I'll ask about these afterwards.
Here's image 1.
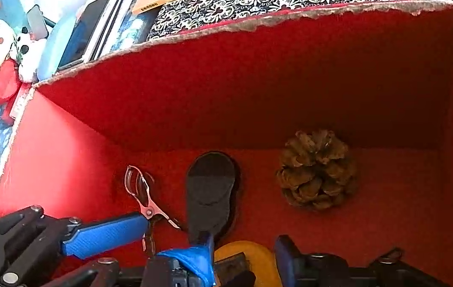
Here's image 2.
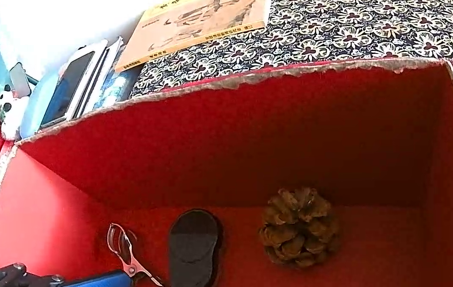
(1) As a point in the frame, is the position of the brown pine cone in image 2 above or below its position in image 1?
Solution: below
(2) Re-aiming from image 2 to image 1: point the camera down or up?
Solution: down
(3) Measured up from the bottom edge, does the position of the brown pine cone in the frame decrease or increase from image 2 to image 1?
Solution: increase
